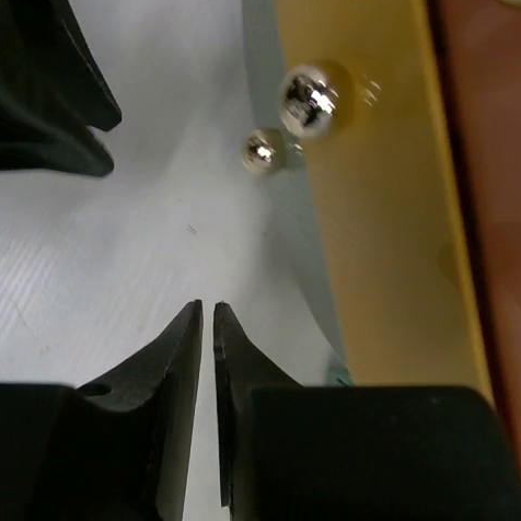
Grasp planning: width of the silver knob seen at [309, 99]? About 1.8 centimetres
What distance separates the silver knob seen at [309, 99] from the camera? About 13.5 centimetres
